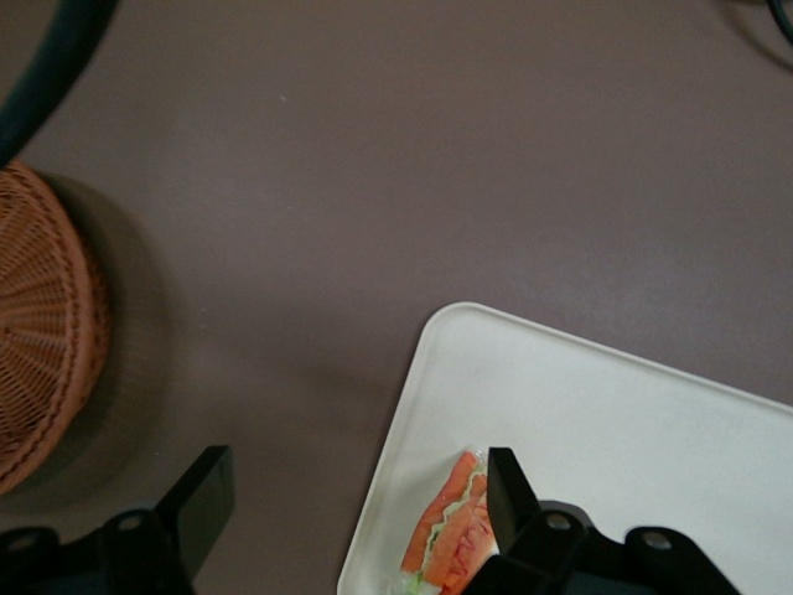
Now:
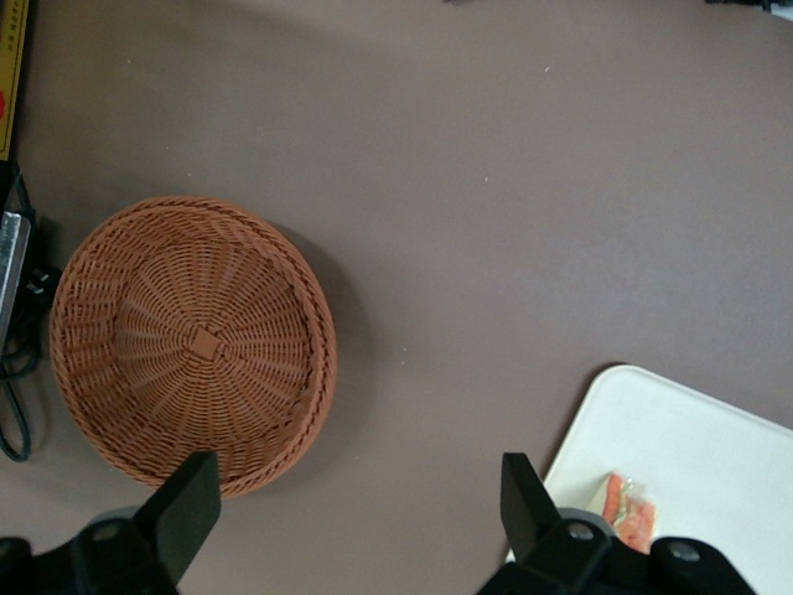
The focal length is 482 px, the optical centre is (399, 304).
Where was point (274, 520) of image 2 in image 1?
hidden
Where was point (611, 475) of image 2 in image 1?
[463, 453]
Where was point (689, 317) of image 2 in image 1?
[538, 238]
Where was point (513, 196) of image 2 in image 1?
[316, 114]
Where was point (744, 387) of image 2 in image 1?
[617, 322]
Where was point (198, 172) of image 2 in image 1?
out of view
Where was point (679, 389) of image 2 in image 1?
[536, 331]
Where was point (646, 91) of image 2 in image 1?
out of view
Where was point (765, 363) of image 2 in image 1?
[639, 288]
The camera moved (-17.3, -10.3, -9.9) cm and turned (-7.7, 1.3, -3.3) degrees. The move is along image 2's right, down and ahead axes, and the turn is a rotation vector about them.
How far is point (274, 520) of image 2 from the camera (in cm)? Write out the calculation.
In image 1: hidden, so can't triangulate
Depth: about 52.3 cm
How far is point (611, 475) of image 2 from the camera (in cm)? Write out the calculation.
In image 1: (463, 453)
Lens distortion: small
Corrected for the turn = (463, 453) rotated by (7.7, -1.3, 3.3) degrees = (443, 387)
Shift in x = 443 - 611 = -168 px
Pixels from centre = 443 - 399 = 44 px
Depth = (focal length * move right - pixels from centre * move ahead) / shift = (482 * (-17.3) - 44 * (-9.9)) / (-168) = (-8338.6 - (-435.6)) / (-168) = -7903 / (-168) = 47.0 cm
